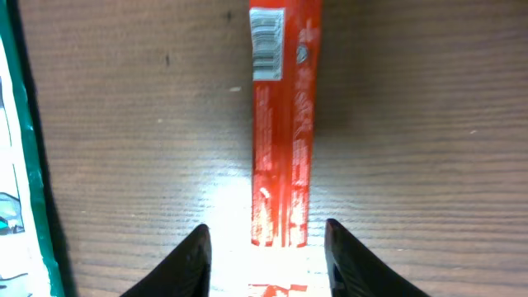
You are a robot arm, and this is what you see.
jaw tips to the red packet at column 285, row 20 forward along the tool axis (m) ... 0.06
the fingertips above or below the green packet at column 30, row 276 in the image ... above
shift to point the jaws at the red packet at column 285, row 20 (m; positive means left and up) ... -0.01, 0.07
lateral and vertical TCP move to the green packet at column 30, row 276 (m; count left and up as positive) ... 0.13, -0.06
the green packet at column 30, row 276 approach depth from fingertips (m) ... 0.03
